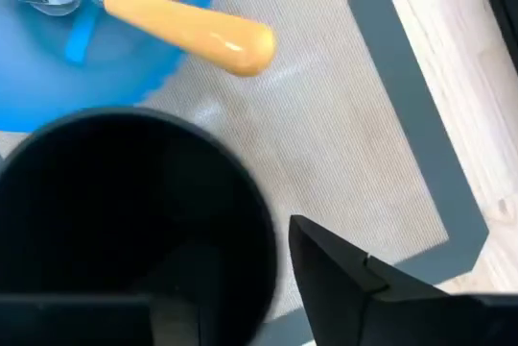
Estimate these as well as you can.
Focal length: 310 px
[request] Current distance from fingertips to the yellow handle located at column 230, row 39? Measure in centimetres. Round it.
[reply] 6 cm.
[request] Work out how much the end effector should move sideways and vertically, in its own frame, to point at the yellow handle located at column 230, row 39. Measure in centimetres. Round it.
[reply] Left 1 cm and up 6 cm.
